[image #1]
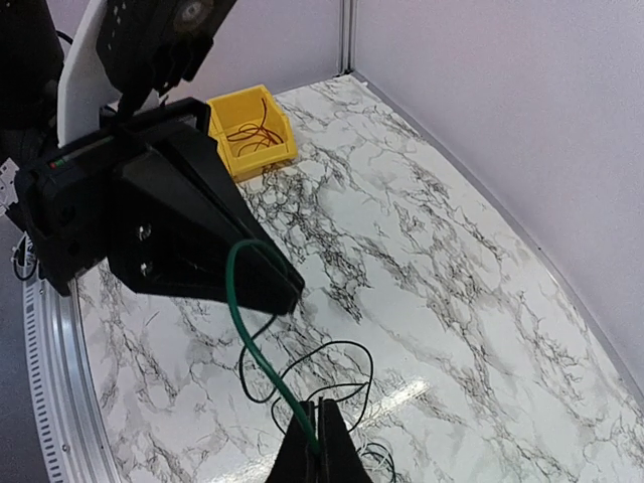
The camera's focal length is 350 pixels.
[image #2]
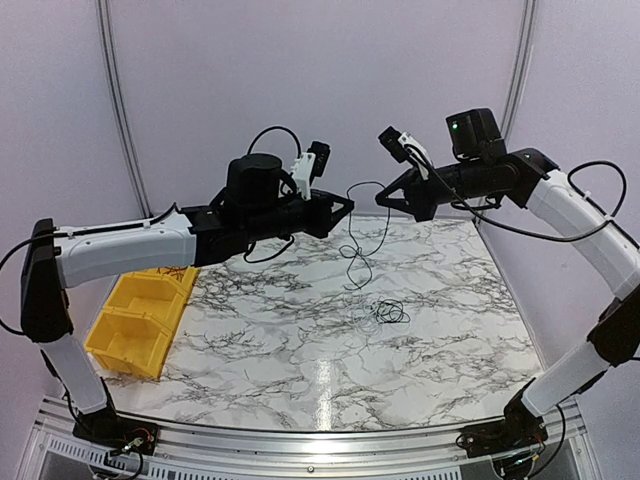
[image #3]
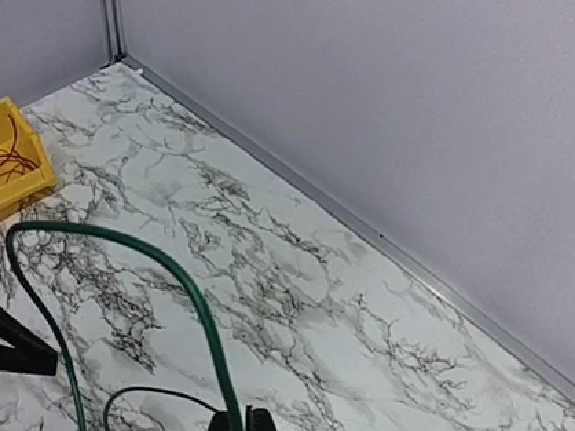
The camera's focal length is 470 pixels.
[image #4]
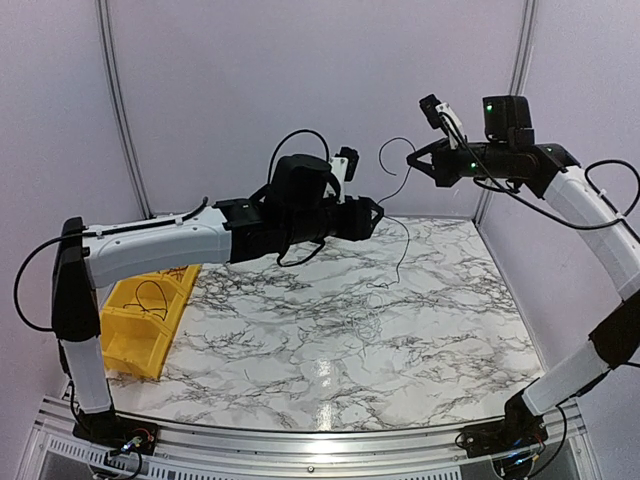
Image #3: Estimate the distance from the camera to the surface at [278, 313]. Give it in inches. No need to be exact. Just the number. 22
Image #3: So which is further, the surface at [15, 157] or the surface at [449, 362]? surface at [15, 157]
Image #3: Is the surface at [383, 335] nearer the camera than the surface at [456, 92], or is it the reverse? surface at [456, 92]
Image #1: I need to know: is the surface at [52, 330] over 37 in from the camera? no
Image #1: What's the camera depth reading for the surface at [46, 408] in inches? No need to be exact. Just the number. 14
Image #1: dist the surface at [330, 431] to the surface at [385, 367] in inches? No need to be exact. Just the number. 15
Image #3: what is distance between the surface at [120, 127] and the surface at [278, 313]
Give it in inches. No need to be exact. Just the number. 16
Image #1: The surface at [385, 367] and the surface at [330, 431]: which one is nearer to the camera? surface at [330, 431]
